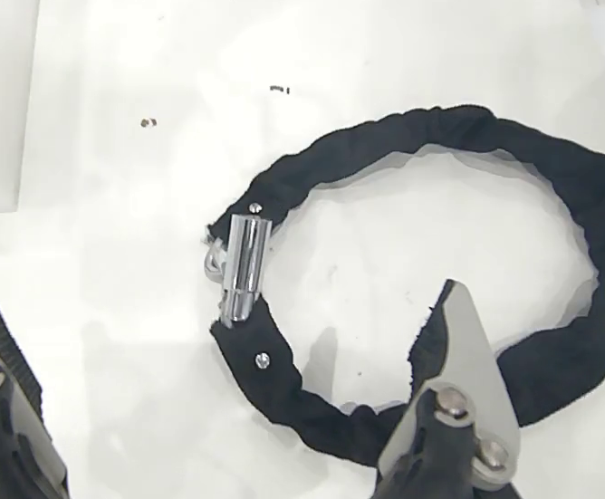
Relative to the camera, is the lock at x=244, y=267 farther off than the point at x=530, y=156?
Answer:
No.
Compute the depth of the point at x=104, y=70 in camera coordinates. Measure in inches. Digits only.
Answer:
9.9
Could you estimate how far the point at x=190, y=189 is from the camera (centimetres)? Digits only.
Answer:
23.6
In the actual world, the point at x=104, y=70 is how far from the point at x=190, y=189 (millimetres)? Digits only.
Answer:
98
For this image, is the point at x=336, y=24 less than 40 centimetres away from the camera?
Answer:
Yes.
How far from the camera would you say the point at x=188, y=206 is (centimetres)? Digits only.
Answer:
23.4
